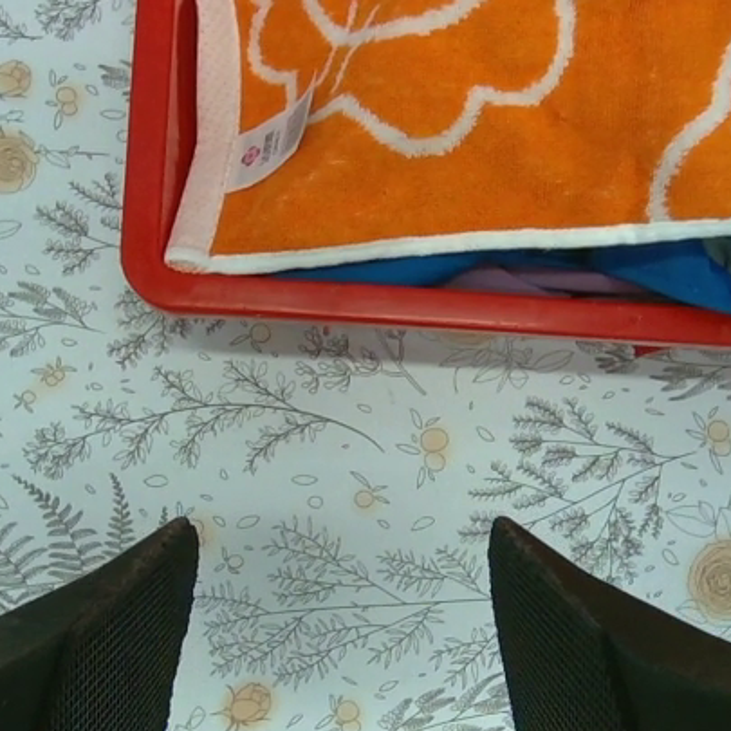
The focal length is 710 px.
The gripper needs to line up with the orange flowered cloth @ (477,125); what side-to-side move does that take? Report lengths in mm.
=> Right: 45 mm.
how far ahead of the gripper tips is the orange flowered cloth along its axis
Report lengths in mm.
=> 156 mm.
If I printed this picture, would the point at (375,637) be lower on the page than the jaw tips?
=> Yes.
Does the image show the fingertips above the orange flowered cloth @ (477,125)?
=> No.
